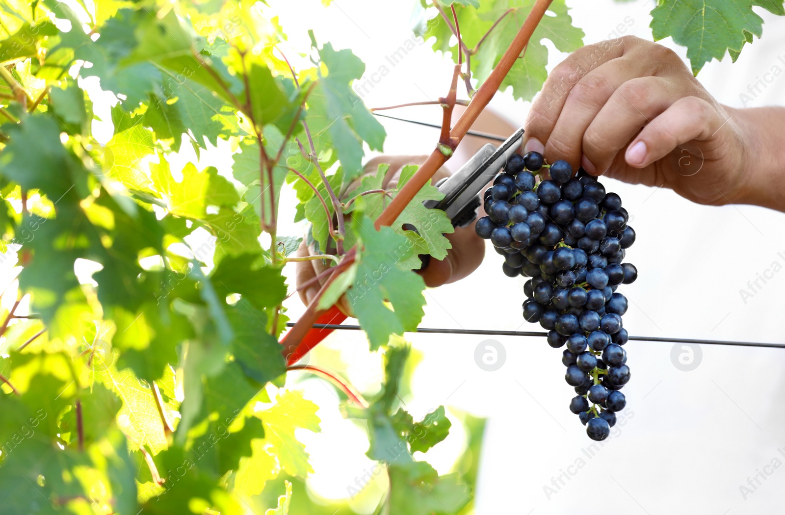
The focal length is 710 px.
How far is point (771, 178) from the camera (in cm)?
55.0
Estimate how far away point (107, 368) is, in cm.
35.9
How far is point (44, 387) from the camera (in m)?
0.28
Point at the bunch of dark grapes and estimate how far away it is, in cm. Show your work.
Location: (569, 272)
Edges: (529, 152), (609, 432)
Apparent size = sqrt((609 - 529)^2 + (432 - 152)^2) = 291 px
Physical size: about 16.8 cm
Distance from the camera = focal length * physical size / apparent size = 710 * 16.8 / 291 = 41.0 cm
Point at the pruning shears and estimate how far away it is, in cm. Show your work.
Location: (453, 208)
Edges: (288, 361), (521, 133)
Apparent size = sqrt((521 - 288)^2 + (361 - 133)^2) = 326 px
Physical size: about 18.7 cm
Distance from the camera = focal length * physical size / apparent size = 710 * 18.7 / 326 = 40.7 cm
